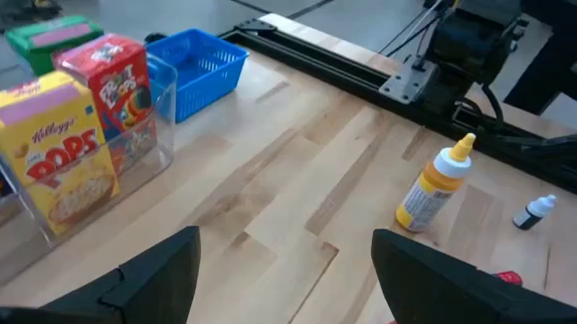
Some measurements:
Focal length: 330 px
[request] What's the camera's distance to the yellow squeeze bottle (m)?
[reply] Roughly 0.304 m
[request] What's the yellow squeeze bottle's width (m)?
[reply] Roughly 0.034 m
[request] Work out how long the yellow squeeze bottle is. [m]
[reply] Roughly 0.115 m
